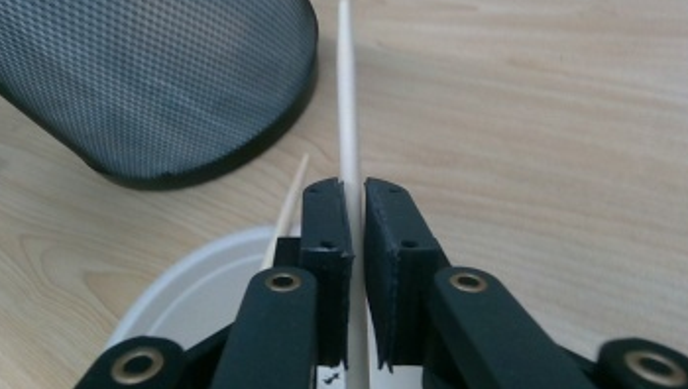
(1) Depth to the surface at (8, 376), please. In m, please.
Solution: 0.212
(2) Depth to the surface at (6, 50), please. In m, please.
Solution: 0.180
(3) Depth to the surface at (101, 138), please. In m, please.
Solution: 0.230
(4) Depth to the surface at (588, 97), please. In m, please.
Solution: 0.244
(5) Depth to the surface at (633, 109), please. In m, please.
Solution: 0.234
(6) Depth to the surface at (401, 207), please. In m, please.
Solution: 0.093
